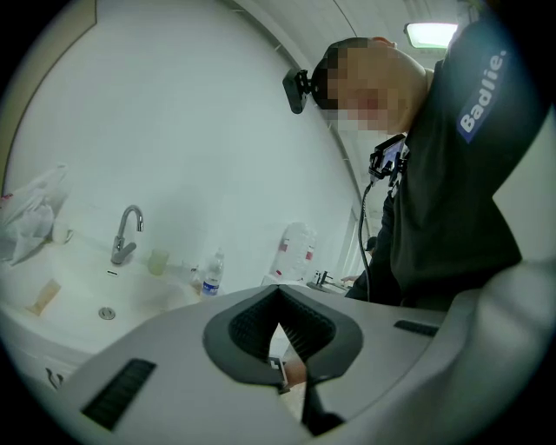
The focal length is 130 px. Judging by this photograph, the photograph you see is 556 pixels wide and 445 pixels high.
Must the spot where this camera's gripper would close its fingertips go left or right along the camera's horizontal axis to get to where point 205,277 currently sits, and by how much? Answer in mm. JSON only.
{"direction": "left", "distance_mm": 286}

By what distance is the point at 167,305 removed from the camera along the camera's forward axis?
39.6 centimetres

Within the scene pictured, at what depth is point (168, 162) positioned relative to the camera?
1.560 feet

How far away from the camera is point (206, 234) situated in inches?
26.16

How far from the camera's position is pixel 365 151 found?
5.857ft

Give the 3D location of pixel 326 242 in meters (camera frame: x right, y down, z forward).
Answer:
(0.701, 0.272, 1.810)

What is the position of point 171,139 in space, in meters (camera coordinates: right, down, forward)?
(-0.498, -0.395, 0.455)

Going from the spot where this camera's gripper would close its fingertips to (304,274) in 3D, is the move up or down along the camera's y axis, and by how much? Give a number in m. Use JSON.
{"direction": "down", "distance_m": 0.364}

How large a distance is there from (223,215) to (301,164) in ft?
2.827

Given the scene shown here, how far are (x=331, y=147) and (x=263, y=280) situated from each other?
1852 mm

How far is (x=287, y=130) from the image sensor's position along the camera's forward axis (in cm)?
98.0

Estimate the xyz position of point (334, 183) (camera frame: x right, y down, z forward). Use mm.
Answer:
(815, -567, 1761)

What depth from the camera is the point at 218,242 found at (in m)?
0.722

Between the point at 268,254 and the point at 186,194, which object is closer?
the point at 186,194

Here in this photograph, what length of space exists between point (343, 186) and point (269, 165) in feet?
5.470

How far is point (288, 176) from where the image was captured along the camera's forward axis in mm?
1074

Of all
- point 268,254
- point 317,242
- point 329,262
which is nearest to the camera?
point 268,254

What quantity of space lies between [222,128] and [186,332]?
0.875 metres

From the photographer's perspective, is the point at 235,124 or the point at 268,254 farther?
the point at 268,254

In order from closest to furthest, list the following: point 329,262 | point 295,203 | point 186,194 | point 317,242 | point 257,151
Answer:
point 186,194 → point 257,151 → point 295,203 → point 317,242 → point 329,262

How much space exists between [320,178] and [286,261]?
3.383ft

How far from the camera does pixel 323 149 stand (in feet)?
4.754

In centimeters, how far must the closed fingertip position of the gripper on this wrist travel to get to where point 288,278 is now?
95.0

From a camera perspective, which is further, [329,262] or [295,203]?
[329,262]

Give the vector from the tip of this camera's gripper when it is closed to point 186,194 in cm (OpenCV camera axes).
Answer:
(-45.6, -19.6, 45.3)

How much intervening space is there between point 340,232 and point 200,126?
2.355 metres

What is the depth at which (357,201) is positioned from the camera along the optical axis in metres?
2.912
